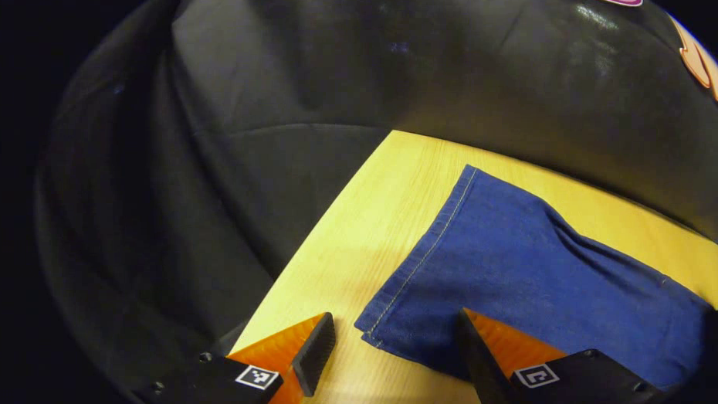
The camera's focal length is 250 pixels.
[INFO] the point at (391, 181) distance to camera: 0.25 m.
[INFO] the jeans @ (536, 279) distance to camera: 0.15 m.
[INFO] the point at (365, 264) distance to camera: 0.17 m.
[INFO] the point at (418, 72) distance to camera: 0.26 m.
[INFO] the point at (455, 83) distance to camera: 0.25 m.
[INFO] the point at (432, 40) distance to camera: 0.22 m.
